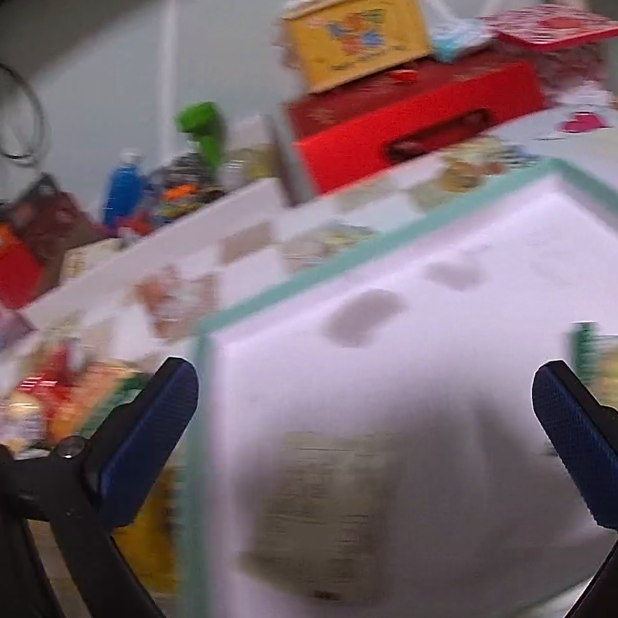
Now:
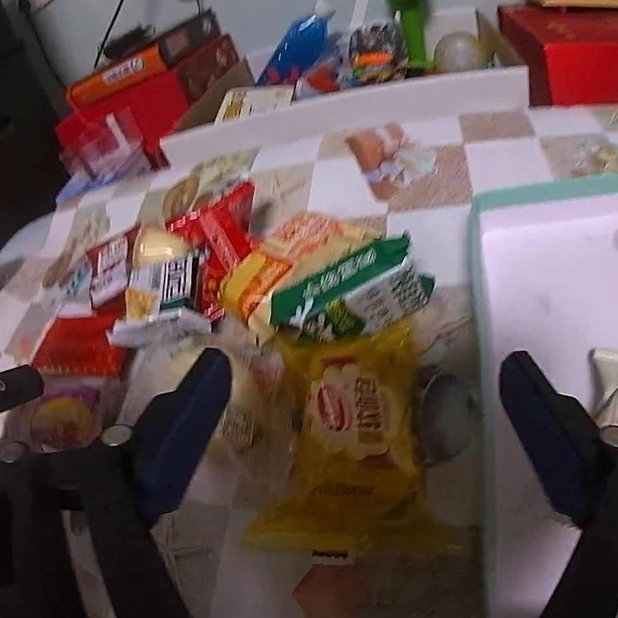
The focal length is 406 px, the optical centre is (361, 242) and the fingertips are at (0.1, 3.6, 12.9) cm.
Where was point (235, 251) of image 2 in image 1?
[59, 401]
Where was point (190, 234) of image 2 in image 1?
[34, 391]
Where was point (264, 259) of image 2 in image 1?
[74, 406]
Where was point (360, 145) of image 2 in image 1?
[147, 290]
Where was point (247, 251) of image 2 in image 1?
[64, 400]
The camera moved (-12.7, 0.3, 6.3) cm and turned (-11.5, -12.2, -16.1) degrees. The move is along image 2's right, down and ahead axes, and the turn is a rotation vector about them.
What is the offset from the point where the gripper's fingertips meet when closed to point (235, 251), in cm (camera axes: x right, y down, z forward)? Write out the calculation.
Match in image 1: (59, 401)
Lens distortion: too large to triangulate
Depth by eye ≈ 23.8 cm
Right of the camera ≈ -7.6 cm
Down from the camera ≈ 0.5 cm
Offset = (right, down, depth) − fingertips = (-7.6, 0.5, 23.8) − (0.1, 3.6, 12.9) = (-7.7, -3.1, 10.9) cm
Is that point where the fingertips would close? no
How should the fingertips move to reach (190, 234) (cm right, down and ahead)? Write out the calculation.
Match in image 1: (34, 391)
Lens distortion: too large to triangulate
Depth by eye ≈ 24.7 cm
Right of the camera ≈ -11.1 cm
Down from the camera ≈ -0.6 cm
Offset = (right, down, depth) − fingertips = (-11.1, -0.6, 24.7) − (0.1, 3.6, 12.9) = (-11.2, -4.2, 11.8) cm
Is that point where the fingertips would close? no
